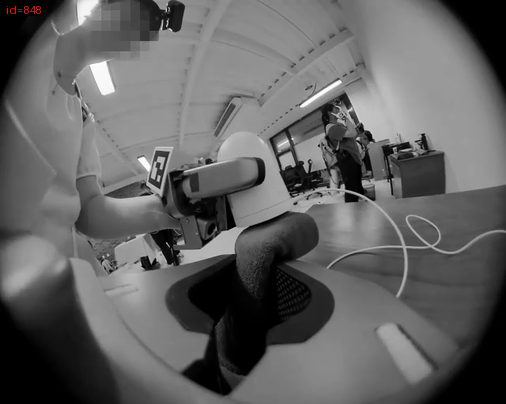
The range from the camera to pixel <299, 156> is 4.2 m.
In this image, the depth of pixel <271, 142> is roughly 5.0 m.
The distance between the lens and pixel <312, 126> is 3.4 m.
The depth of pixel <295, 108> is 3.2 m.
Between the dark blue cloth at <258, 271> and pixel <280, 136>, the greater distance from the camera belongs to pixel <280, 136>.
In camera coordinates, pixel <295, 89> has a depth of 2.3 m.
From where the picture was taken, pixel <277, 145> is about 4.9 m away.
